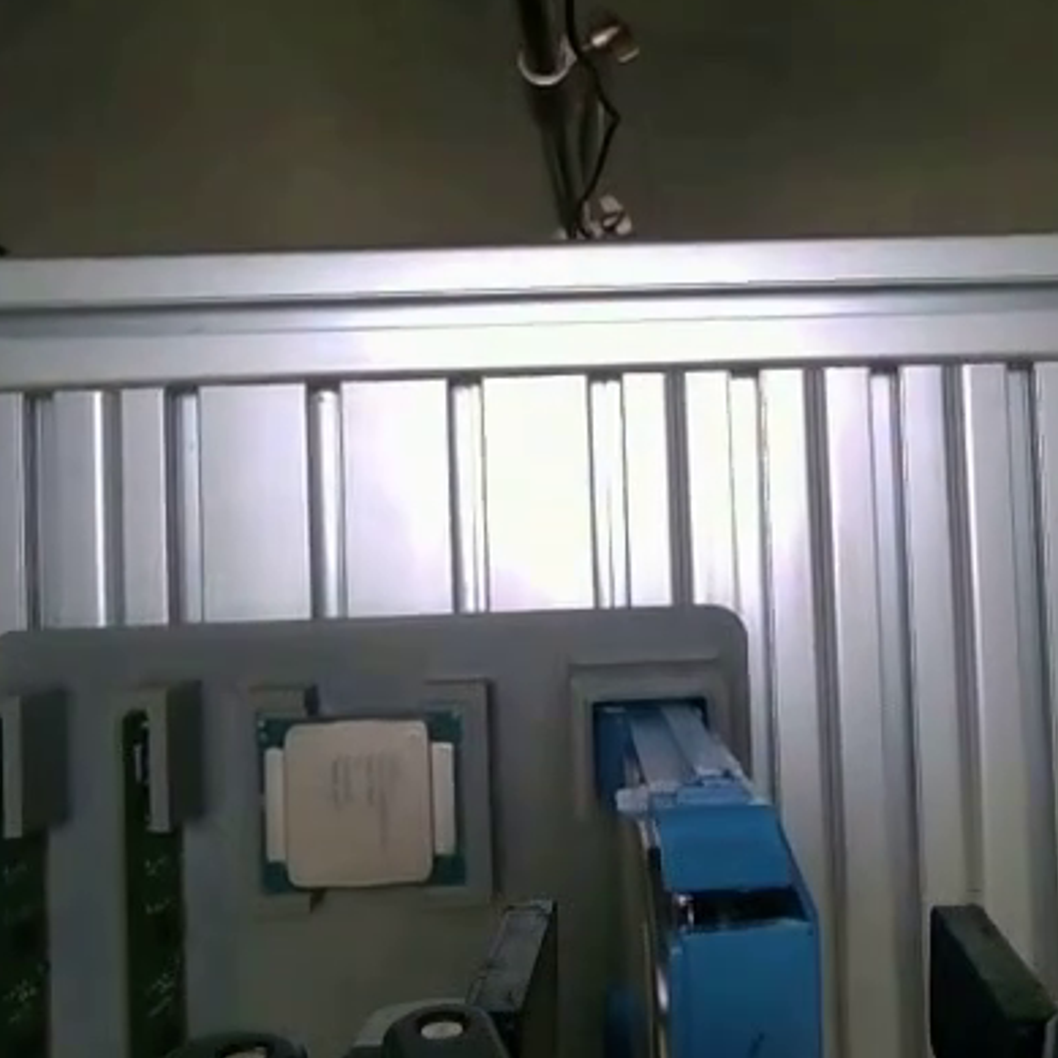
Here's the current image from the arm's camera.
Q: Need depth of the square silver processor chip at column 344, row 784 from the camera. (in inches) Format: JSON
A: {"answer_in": 10.6}
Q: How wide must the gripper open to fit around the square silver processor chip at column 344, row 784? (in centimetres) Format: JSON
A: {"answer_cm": 4.2}
